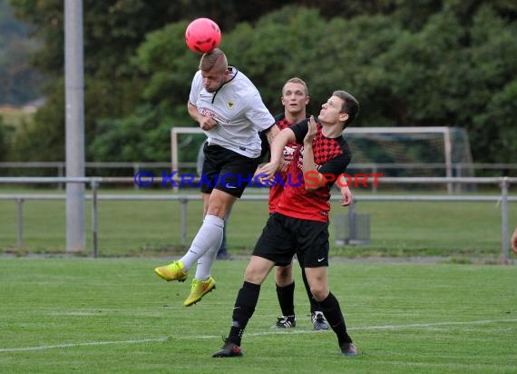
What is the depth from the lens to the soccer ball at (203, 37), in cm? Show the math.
Edges: (185, 35), (221, 35)
Real size parallel to the image plane: about 29.2 cm
Size in the image = 221 - 185 = 36 px
Focal length: about 2190 px
Distance from the camera = focal length * real size / size in the image = 2190 * 29.2 / 36 = 1776.3 cm
